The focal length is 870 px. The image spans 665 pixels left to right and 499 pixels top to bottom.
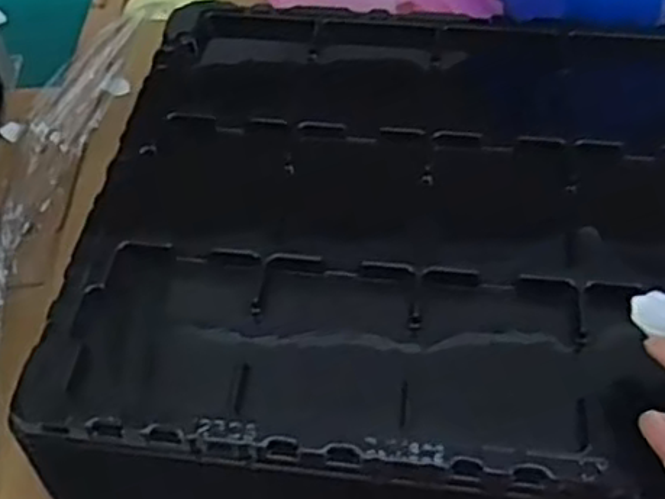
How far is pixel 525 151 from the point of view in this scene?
1.714 ft

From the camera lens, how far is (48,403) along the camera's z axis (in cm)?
41.0

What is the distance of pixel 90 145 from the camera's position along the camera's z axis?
25.42 inches

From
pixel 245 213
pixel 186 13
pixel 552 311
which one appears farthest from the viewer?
pixel 186 13

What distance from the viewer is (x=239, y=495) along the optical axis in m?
0.471

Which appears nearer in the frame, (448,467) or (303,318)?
(448,467)

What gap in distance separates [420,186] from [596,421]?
0.532 feet

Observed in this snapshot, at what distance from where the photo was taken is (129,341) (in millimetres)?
439

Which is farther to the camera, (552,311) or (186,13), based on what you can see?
(186,13)

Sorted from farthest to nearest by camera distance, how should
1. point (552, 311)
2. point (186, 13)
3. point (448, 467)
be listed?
point (186, 13) → point (552, 311) → point (448, 467)

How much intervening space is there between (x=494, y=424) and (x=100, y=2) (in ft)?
1.796

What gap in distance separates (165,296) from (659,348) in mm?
242

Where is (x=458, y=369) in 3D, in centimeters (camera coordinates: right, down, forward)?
(6.3, 6.0, 44.3)

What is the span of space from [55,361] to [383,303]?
0.165m

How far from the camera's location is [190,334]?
0.444m

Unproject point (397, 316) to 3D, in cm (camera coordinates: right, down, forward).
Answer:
(3.3, 3.4, 44.5)

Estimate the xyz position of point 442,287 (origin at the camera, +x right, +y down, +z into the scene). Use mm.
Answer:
(57, 20, 457)

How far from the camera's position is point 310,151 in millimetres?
525

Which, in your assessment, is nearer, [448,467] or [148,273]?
[448,467]

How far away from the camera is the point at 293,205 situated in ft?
1.634

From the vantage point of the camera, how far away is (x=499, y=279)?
462 mm

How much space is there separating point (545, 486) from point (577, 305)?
100 mm
